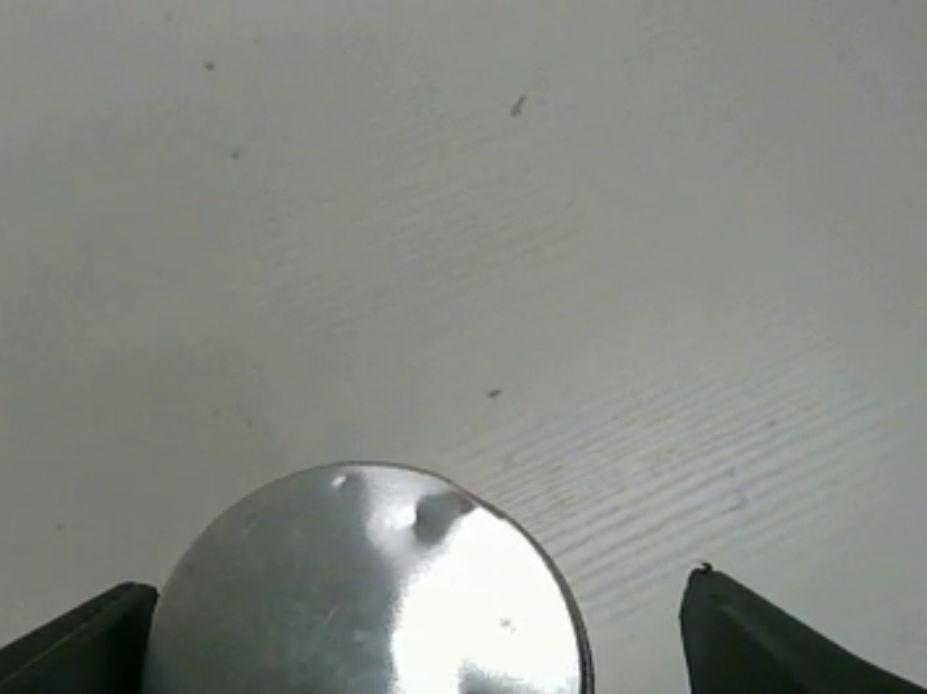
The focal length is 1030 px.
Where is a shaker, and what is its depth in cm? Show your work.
Location: (367, 684)
Opposite edges: (142, 688), (593, 688)
Size in the image = 593 − 142 = 451 px
Physical size ≈ 5.7 cm
Distance from the camera = focal length × physical size ÷ size in the image = 1030 × 5.7 ÷ 451 = 13.0 cm
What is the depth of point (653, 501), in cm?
28.3
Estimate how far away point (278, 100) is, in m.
0.313
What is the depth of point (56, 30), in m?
0.321
